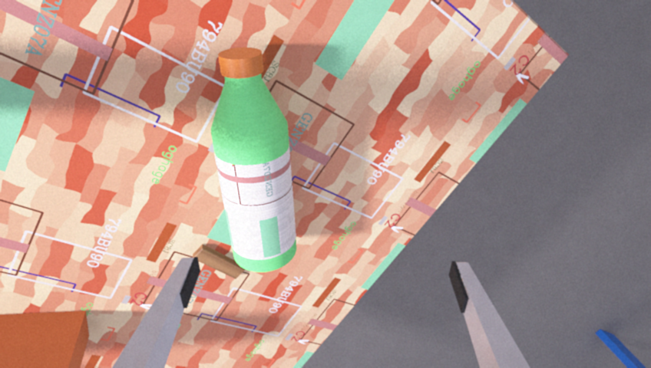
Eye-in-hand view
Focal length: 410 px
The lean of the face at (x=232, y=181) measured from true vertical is 51 degrees.
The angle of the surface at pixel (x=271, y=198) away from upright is 73 degrees.
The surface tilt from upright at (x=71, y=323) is 0 degrees.
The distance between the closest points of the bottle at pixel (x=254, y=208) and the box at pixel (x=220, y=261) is 1.1 in.
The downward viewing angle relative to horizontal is 55 degrees.
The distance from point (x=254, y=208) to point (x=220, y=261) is 4.5 in.
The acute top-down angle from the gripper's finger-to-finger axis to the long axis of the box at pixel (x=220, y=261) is 44 degrees.
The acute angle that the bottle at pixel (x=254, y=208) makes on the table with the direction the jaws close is 88 degrees.
